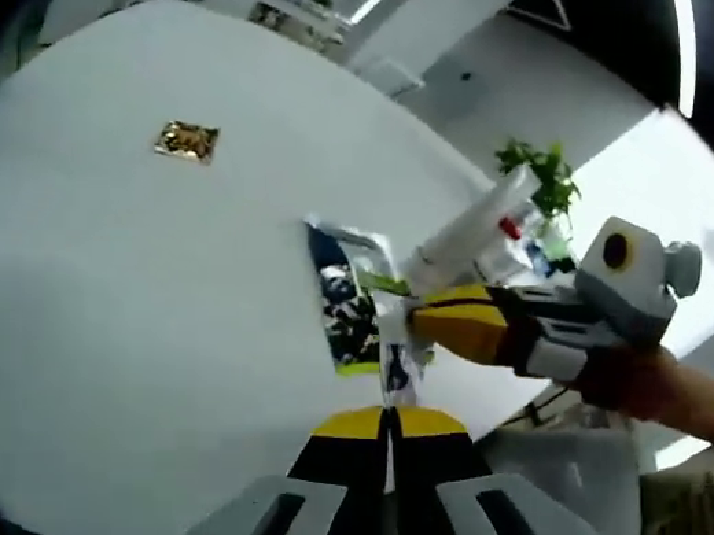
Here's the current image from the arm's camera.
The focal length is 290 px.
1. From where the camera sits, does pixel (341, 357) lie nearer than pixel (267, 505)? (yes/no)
no
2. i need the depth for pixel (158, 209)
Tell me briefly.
185 millimetres, roughly.
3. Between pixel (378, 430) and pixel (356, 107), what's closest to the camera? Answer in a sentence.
That would be pixel (378, 430).
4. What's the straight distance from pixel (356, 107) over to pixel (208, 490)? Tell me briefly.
Around 758 millimetres.
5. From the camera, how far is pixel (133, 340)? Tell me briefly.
Around 129 millimetres.
